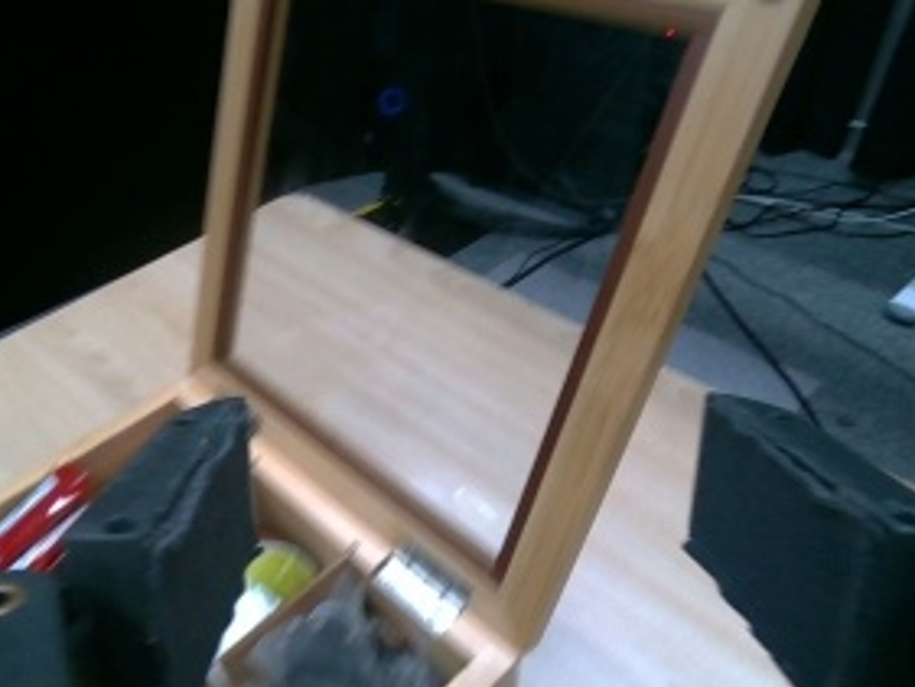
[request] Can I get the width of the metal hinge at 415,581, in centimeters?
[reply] ~2.0cm
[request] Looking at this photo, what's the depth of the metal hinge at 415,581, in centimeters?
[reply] ~28.0cm
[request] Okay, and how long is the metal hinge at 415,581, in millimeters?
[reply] ~35mm
